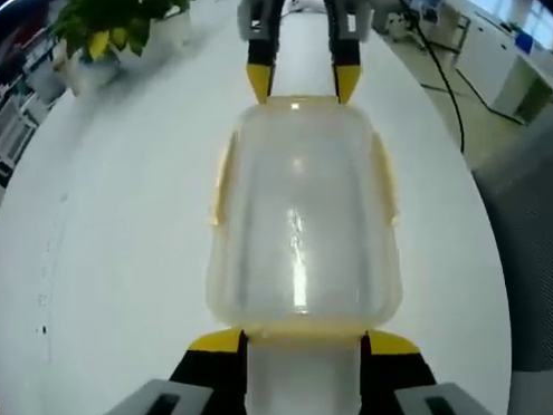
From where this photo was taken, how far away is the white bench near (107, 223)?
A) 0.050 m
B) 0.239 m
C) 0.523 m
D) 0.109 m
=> B
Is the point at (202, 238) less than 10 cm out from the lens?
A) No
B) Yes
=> A
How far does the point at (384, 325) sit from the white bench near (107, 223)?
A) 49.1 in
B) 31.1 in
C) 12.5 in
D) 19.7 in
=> C
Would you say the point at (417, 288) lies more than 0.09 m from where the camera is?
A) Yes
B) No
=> A
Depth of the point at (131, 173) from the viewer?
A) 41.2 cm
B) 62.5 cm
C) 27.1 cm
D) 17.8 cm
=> C
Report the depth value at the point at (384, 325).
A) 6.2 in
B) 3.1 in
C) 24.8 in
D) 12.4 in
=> A
